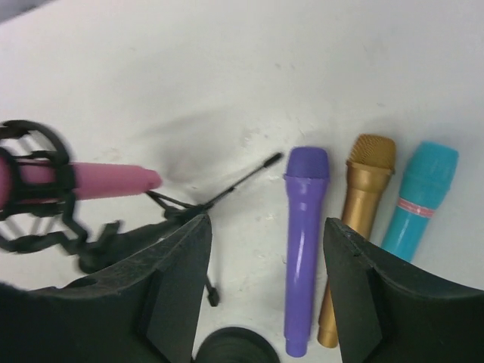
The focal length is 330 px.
- Suppose the gold microphone seen at (372, 159) gets packed so it sits right over the pink microphone seen at (107, 181). In the photo, does the gold microphone seen at (372, 159) move left or right? Format: JSON
- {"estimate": "left"}
- In the picture, is moving to the gold microphone seen at (372, 159) from the centre a move towards or away from the left edge? Format: JSON
- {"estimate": "away from"}
